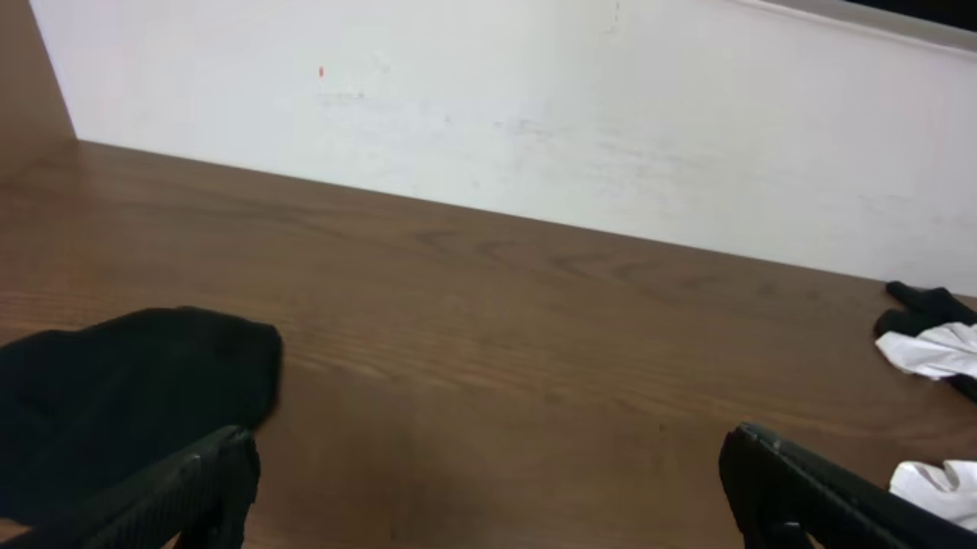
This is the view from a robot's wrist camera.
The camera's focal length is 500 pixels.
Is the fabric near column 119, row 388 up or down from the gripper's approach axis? down
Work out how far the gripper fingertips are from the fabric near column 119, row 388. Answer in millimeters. 409 millimeters
